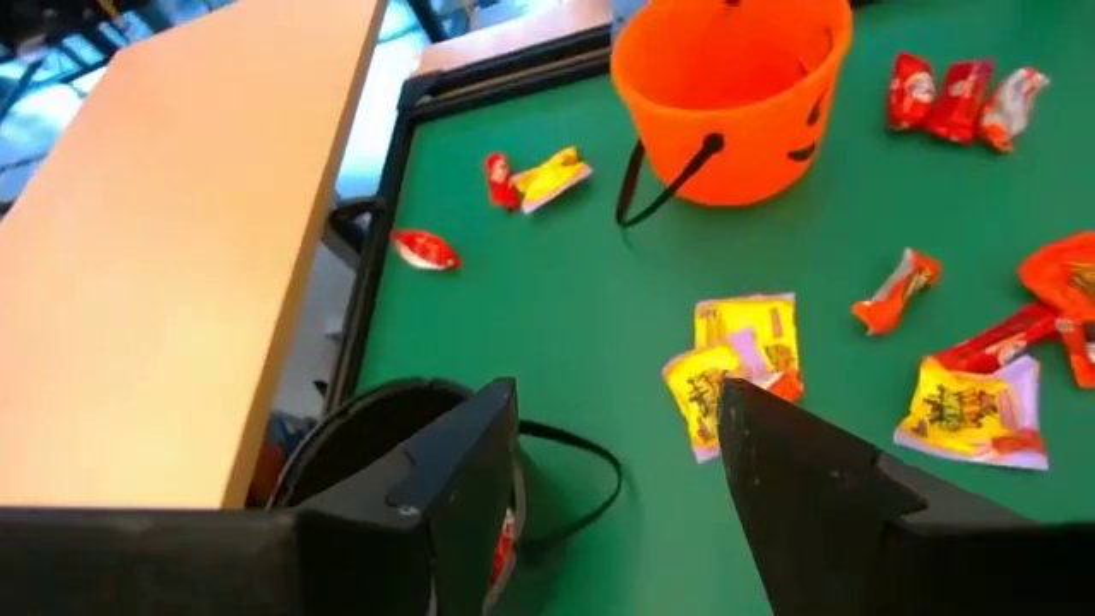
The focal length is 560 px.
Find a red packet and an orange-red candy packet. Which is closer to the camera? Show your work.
Red packet: pixel (952, 120), depth ~ 45.6 cm
Orange-red candy packet: pixel (917, 272), depth ~ 39.8 cm
Comparison: 39.8 < 45.6
Answer: orange-red candy packet
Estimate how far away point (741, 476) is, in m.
0.093
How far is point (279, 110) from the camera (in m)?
0.838
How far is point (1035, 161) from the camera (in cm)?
43.4
